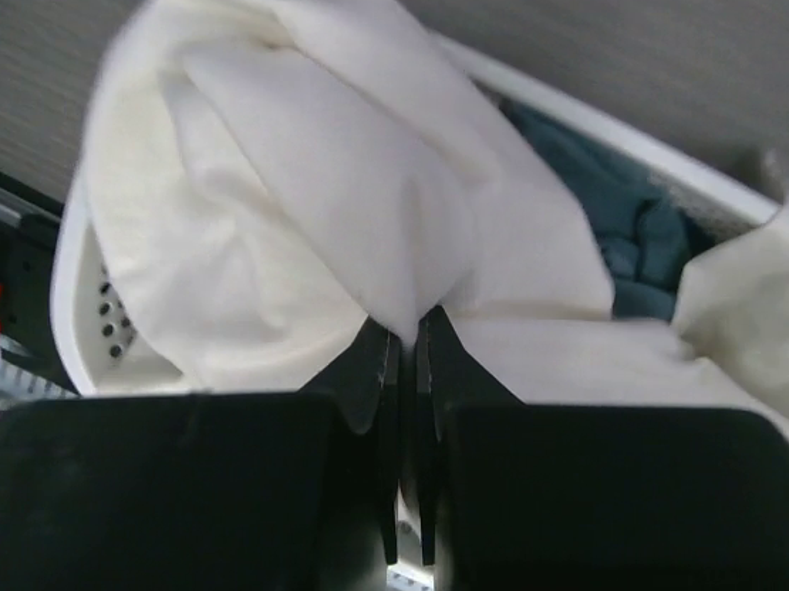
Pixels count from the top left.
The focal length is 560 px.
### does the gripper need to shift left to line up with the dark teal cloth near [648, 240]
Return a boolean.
false

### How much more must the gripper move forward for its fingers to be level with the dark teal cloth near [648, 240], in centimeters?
8.1

